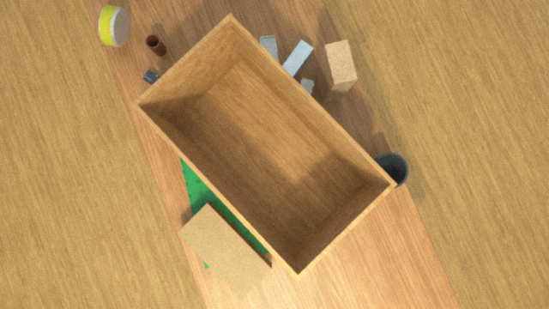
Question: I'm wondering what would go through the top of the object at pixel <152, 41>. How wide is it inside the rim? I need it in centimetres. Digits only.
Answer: 3

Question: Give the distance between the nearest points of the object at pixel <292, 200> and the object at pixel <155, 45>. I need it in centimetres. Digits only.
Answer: 13

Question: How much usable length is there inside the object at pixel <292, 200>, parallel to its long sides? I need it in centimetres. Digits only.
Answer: 39

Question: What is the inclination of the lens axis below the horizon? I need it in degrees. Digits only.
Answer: 86

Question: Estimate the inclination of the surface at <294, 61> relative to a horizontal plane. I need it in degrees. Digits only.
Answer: 0

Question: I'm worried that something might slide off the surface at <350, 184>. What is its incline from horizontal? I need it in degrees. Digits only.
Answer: 1

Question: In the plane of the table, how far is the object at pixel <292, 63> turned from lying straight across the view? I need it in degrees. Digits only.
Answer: 55

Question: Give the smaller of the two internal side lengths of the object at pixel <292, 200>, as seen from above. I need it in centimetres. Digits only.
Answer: 22

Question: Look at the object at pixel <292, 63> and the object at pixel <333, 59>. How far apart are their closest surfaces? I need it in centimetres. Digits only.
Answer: 3

